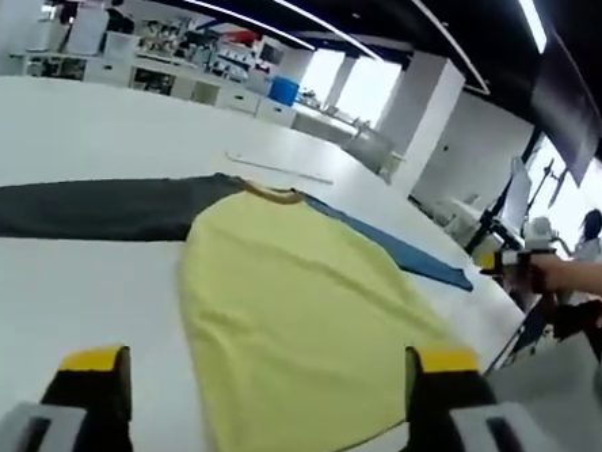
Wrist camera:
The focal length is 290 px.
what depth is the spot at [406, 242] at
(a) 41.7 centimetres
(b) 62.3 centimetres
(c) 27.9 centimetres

b

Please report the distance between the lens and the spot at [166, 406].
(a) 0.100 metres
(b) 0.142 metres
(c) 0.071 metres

b

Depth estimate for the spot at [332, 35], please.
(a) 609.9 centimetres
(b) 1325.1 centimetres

a

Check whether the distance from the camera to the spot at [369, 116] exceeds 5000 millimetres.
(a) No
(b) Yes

b

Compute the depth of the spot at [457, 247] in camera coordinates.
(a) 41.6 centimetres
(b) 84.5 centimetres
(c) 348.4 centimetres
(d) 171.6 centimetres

b

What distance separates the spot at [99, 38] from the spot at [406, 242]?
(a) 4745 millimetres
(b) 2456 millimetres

b

